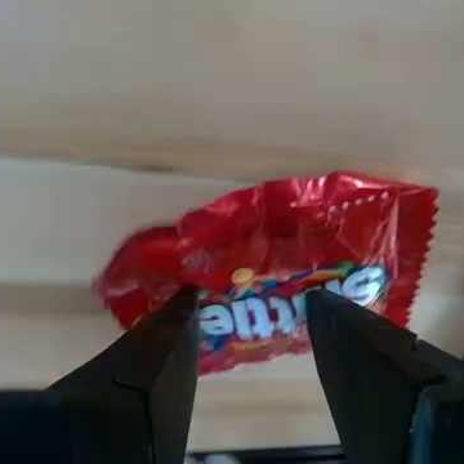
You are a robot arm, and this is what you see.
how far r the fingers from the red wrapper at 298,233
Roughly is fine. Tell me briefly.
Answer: Around 2 cm to the red wrapper at 298,233.
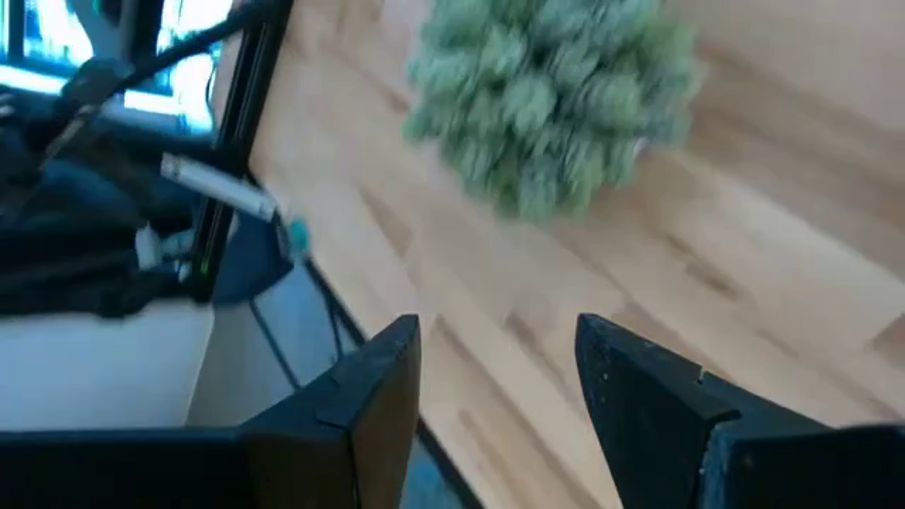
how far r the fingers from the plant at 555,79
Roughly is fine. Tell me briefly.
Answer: Around 13 cm to the plant at 555,79.
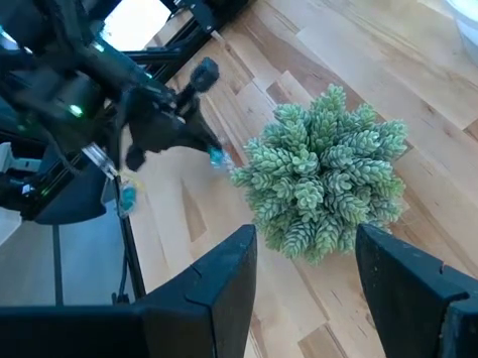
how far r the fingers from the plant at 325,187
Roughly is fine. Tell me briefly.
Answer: Around 14 cm to the plant at 325,187.
